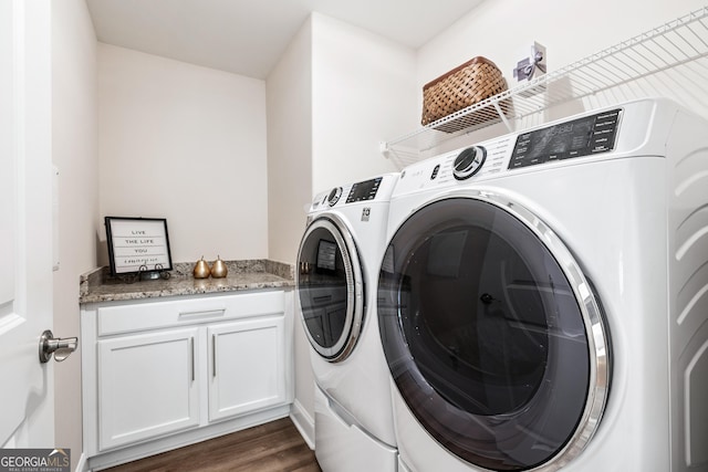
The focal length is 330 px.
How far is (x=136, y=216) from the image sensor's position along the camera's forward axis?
2232mm

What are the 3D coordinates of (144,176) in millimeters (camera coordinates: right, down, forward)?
(-1439, -410, 2264)

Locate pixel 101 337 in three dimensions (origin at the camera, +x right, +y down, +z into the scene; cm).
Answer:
(-121, 49, 158)

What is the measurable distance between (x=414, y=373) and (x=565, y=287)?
18.1 inches

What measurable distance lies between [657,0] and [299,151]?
1.65 m

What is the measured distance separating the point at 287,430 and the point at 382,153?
1.74 metres

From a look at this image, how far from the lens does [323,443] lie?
1.44 m

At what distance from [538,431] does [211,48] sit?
260 centimetres

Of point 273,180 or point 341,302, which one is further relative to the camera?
point 273,180

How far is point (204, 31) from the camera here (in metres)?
2.01

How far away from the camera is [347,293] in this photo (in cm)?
112

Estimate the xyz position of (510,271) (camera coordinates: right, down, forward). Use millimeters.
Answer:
(303, 68, 638)

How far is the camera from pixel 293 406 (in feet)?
6.64

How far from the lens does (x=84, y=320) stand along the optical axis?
1537mm

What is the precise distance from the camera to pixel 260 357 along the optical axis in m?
1.93

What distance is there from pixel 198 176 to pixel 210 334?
1.22 metres

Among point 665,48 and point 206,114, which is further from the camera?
point 206,114

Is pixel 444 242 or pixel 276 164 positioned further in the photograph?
pixel 276 164

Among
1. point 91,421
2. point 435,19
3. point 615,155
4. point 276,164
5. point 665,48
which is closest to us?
point 615,155

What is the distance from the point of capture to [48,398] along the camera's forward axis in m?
0.69

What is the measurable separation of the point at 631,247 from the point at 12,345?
99 cm

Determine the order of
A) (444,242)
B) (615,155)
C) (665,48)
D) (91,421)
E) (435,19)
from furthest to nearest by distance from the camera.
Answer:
(435,19), (91,421), (665,48), (444,242), (615,155)

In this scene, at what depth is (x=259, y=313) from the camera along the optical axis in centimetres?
194
